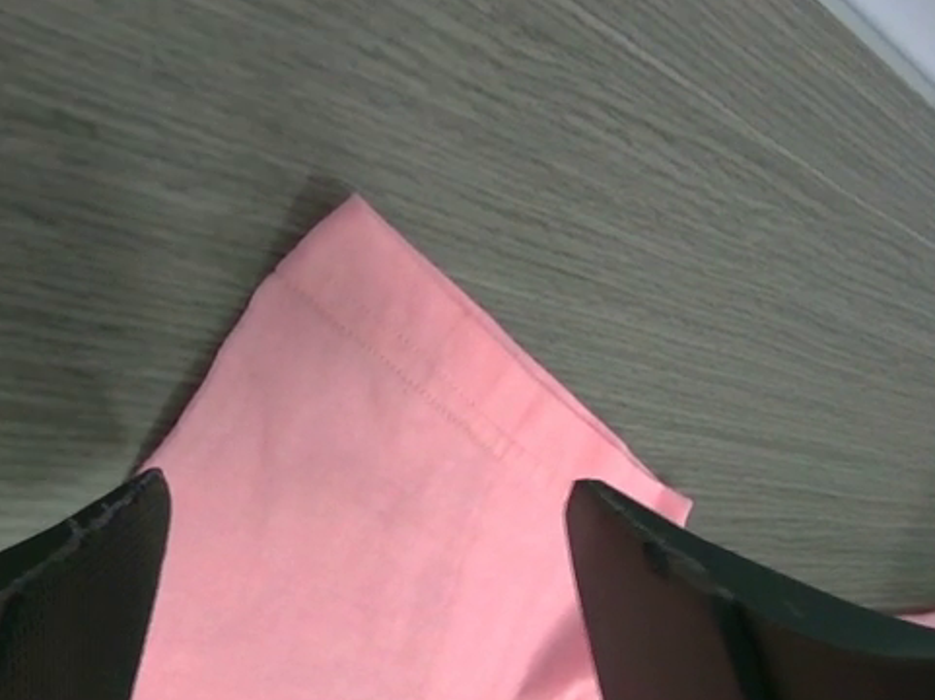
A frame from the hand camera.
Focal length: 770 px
1. Give the horizontal offset in the image from the fingertips to the pink cloth located at (364,679).
0.4 cm left.
